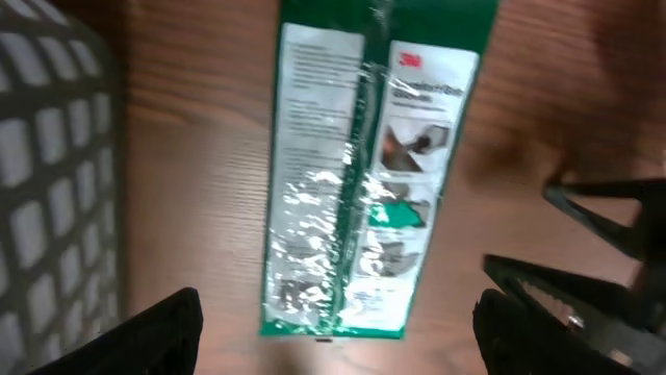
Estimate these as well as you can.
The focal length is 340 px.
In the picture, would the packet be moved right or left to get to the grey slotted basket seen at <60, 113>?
left
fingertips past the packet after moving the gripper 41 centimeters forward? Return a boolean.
true
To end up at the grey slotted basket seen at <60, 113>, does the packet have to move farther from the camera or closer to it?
closer
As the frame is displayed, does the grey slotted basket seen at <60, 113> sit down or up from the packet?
down
